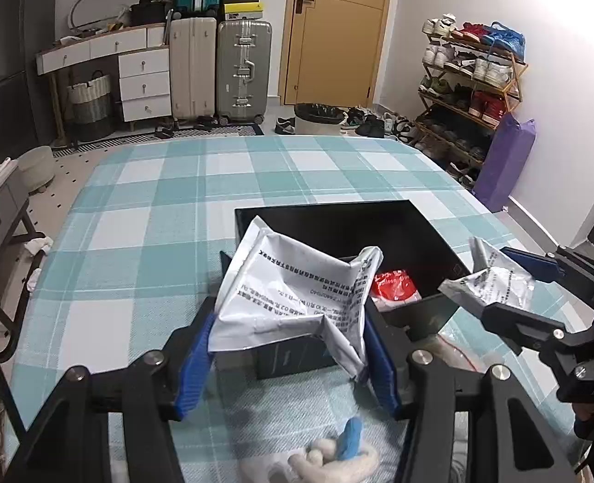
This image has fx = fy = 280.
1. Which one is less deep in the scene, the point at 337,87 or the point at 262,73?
the point at 262,73
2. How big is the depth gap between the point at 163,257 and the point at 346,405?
about 8.8 centimetres
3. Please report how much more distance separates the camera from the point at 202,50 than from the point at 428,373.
about 131.0 centimetres
